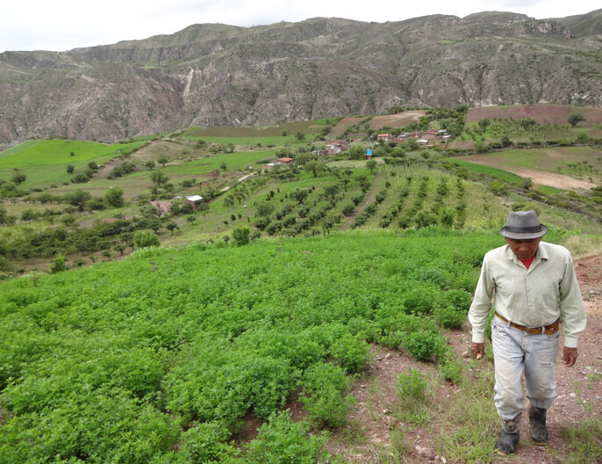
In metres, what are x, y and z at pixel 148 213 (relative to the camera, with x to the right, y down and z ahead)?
(-35.82, -4.23, 73.31)

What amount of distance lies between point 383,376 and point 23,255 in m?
63.4

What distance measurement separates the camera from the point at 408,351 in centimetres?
686

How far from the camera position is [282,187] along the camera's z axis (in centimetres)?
7506

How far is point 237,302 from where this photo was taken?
916 cm

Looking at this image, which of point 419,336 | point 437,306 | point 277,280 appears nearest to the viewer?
point 419,336

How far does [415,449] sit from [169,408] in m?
3.76

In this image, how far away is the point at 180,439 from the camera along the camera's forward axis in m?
4.62

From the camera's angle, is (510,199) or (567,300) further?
(510,199)

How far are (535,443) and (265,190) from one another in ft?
247

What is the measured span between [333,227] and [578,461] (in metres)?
44.6

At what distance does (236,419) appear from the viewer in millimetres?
4844

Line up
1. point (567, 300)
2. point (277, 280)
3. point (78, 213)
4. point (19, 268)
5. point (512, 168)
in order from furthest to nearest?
point (78, 213) > point (512, 168) > point (19, 268) > point (277, 280) > point (567, 300)

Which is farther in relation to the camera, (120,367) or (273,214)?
(273,214)

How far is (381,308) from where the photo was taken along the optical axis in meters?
8.20

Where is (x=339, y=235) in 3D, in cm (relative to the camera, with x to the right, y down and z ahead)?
(297, 31, 2427)

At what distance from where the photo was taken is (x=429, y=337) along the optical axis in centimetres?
656

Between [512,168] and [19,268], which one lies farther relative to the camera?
[512,168]

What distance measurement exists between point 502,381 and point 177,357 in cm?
579

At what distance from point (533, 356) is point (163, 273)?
12662 mm

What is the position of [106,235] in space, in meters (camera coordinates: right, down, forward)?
(-38.96, 0.62, 62.47)

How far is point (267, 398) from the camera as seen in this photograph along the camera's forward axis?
509cm

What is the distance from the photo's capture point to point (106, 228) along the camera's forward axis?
209 feet
